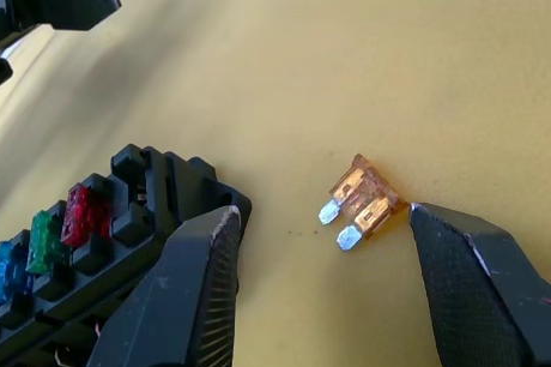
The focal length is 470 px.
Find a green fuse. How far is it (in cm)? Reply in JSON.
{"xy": [47, 248], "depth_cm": 13.2}
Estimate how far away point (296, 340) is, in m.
0.108
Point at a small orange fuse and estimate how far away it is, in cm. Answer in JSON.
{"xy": [363, 194], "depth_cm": 11.3}
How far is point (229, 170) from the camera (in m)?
0.151
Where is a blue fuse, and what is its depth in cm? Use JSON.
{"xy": [10, 277], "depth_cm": 14.1}
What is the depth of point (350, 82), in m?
0.136
